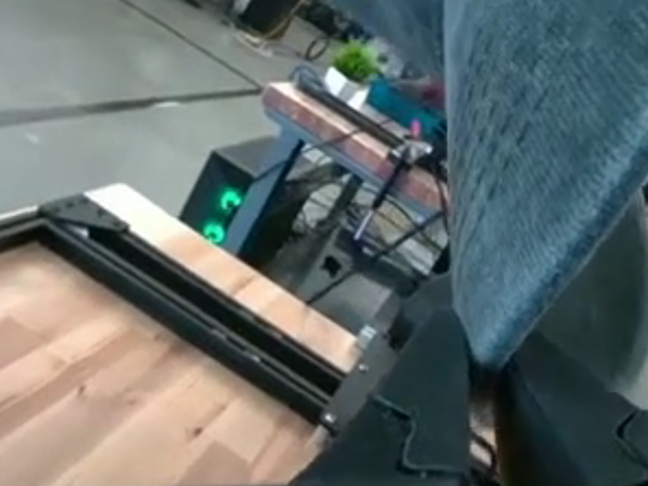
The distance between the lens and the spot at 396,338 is 66 centimeters.
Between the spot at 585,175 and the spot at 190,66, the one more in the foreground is the spot at 585,175.
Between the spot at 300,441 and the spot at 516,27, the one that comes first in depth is the spot at 516,27.
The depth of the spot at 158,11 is 475 centimeters.
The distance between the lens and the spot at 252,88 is 444 centimeters.
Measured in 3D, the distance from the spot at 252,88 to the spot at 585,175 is 448 centimeters.
